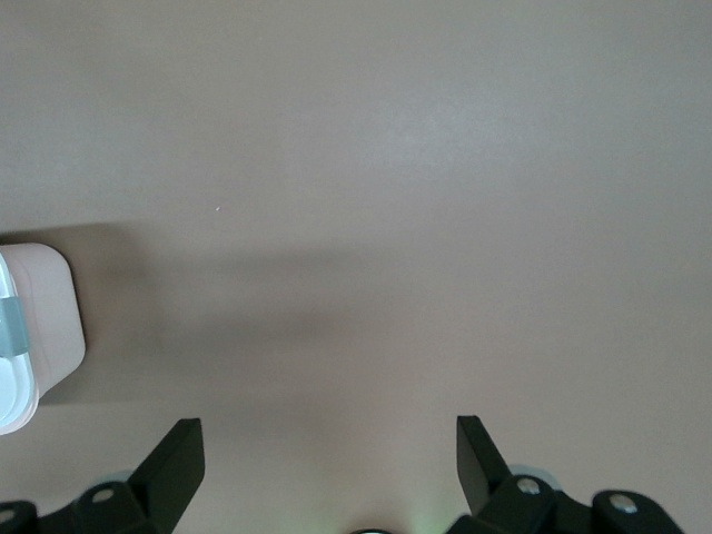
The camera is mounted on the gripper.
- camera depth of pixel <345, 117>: 56.1 cm
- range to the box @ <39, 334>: 51.4 cm
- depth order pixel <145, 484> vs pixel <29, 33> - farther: Pixel <29, 33>
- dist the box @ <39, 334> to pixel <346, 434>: 42.7 cm
